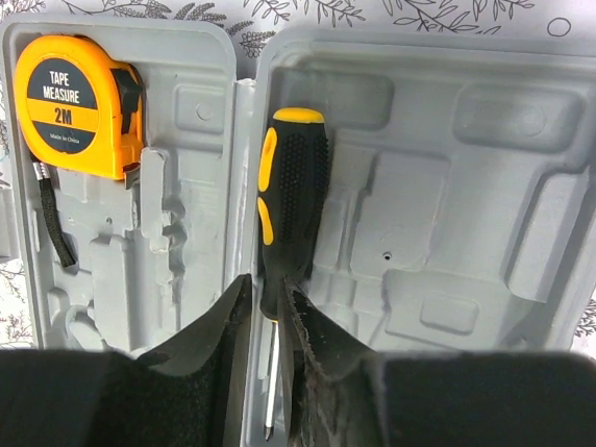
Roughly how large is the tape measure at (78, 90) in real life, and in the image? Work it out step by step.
Real size ≈ 5.6 cm
Edges: (78, 38), (78, 171)
Apparent size = 171 - 38 = 133 px
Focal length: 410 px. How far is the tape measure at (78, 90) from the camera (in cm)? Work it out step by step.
Depth = focal length × real size / apparent size = 410 × 5.6 / 133 = 17.3 cm
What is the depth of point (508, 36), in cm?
13.5
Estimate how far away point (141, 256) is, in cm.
20.4
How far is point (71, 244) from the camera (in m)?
0.23
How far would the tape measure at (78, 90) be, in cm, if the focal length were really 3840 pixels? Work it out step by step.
Depth = focal length × real size / apparent size = 3840 × 5.6 / 133 = 161.7 cm
